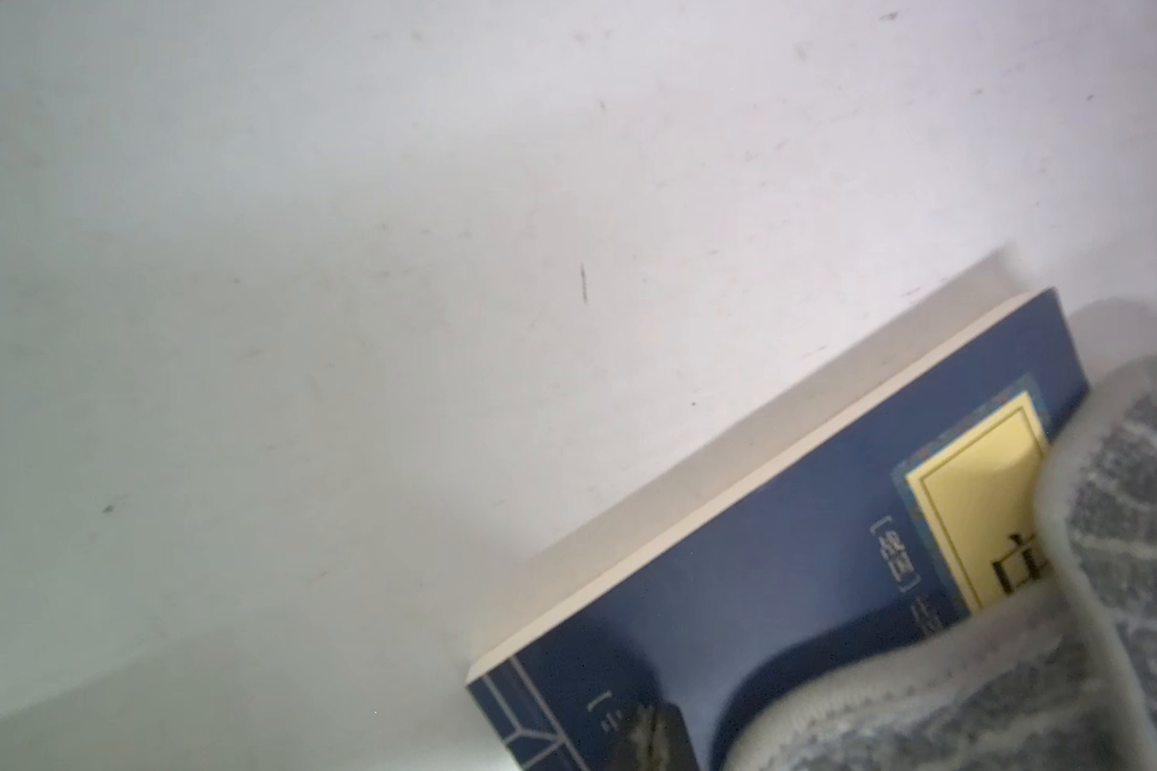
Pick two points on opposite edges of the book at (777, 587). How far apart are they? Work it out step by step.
Real size ≈ 12.5 cm
Edges: (512, 755), (1084, 394)
Apparent size = √((1084 − 512)² + (755 − 394)²) = 676 px
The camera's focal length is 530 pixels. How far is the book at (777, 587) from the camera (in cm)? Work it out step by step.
Depth = focal length × real size / apparent size = 530 × 12.5 / 676 = 9.8 cm
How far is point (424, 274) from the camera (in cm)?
8.6
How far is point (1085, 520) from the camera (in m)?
0.103
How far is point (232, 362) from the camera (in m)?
0.083
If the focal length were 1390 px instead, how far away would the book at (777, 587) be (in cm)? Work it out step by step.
Depth = focal length × real size / apparent size = 1390 × 12.5 / 676 = 25.7 cm
